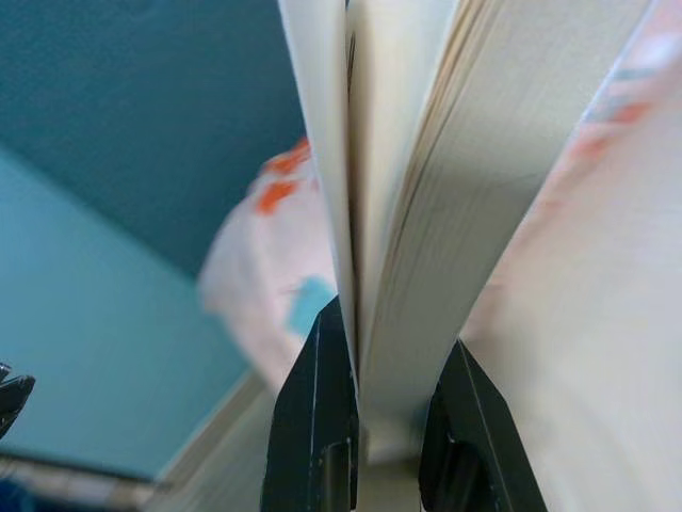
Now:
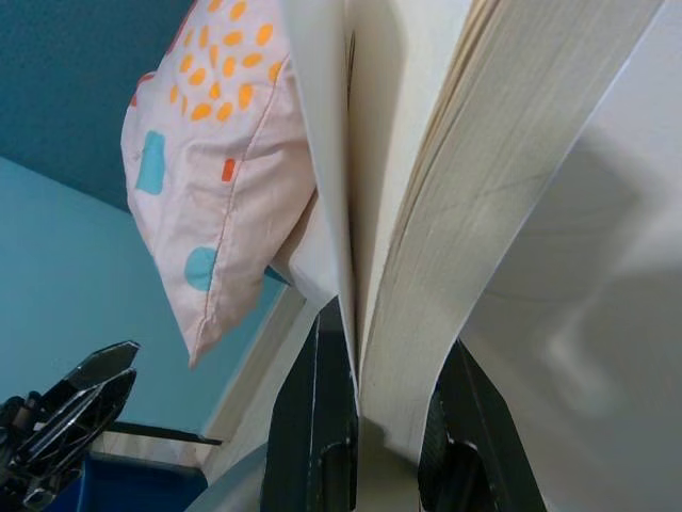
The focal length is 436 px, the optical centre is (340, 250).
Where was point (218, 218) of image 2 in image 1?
hidden
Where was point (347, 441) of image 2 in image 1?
on the gripper
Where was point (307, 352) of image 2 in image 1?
on the gripper
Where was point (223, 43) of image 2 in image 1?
hidden
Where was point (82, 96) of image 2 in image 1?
[170, 153]
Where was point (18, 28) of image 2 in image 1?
[130, 82]
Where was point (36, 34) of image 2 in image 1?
[145, 90]
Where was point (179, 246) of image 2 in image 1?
hidden
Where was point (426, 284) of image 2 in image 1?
moved
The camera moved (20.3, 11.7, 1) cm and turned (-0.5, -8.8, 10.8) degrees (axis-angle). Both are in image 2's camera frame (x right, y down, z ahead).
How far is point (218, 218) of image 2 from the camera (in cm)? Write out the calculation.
Match in image 1: hidden, so can't triangulate
Depth ≈ 31.5 cm
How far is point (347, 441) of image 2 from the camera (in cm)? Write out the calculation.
Match in image 1: it moves with the camera, so can't triangulate
Depth ≈ 6.2 cm
